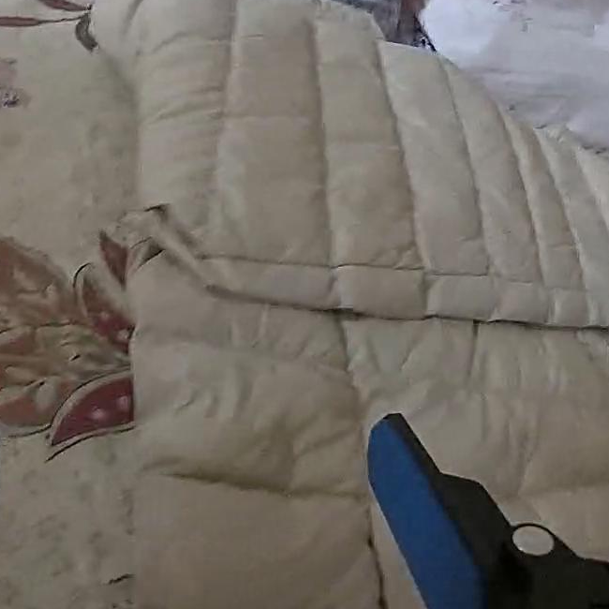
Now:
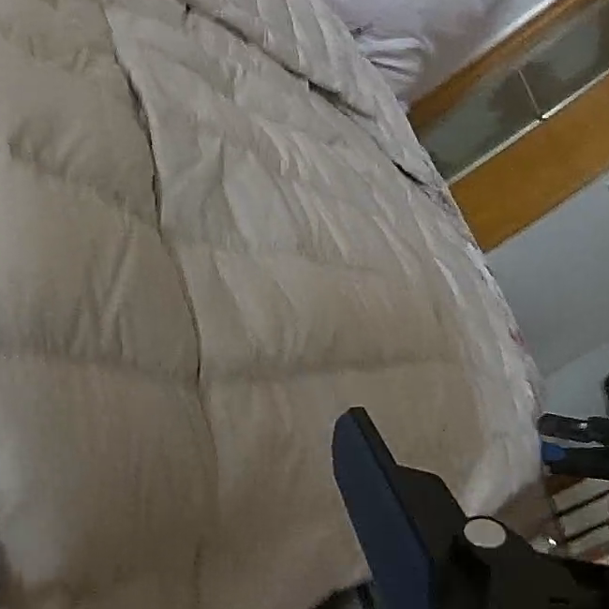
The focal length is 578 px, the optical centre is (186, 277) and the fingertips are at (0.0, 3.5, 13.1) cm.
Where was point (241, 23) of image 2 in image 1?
[524, 310]
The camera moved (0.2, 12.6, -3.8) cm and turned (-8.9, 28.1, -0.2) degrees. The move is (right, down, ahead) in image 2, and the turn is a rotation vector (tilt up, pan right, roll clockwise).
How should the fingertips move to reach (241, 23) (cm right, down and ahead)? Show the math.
In image 1: (524, 310)
Lens distortion: too large to triangulate
Depth by eye ≈ 31.2 cm
Right of the camera ≈ 3.2 cm
Down from the camera ≈ -14.7 cm
Offset = (right, down, depth) - fingertips = (3.2, -14.7, 31.2) - (0.0, 3.5, 13.1) = (3.2, -18.2, 18.1) cm
Between the fingers? no
